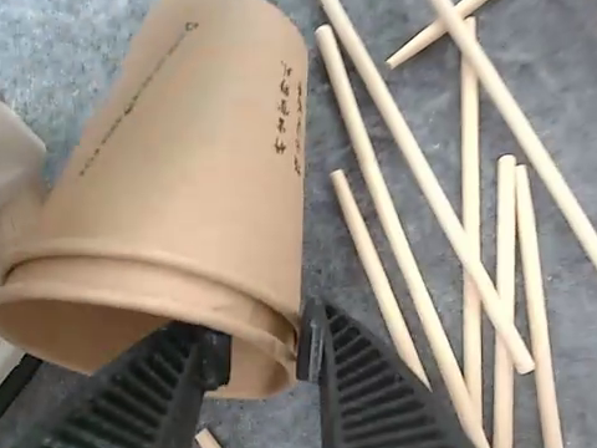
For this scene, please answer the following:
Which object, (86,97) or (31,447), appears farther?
(86,97)

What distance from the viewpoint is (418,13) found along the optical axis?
209 millimetres

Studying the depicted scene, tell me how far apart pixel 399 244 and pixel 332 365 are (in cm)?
8.4

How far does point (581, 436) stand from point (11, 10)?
24.1 centimetres

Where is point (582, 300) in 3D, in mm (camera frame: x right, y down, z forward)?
(95, 26, 194)

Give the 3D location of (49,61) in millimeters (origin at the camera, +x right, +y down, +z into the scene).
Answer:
(-88, -57, 194)

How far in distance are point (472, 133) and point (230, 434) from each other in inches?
5.09

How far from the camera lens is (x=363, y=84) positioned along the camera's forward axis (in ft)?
0.66

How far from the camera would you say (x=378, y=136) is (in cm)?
19.8

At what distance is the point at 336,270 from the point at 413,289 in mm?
26

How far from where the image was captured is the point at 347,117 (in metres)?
0.20

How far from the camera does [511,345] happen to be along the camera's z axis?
181 millimetres

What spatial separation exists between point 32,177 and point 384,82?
126mm

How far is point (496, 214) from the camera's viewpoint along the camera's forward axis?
0.20 m

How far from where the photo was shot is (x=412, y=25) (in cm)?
20.8

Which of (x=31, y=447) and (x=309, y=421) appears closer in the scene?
(x=31, y=447)

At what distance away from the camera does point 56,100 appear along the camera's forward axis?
0.628 feet

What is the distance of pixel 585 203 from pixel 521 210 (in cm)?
2.4

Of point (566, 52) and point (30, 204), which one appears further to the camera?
point (566, 52)

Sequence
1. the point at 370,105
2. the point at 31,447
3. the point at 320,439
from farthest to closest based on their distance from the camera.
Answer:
the point at 370,105 → the point at 320,439 → the point at 31,447

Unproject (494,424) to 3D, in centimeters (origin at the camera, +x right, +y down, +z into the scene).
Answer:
(6.2, 6.4, 18.3)

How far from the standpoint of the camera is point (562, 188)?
19.5 centimetres

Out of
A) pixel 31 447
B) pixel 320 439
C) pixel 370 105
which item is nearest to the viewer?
pixel 31 447
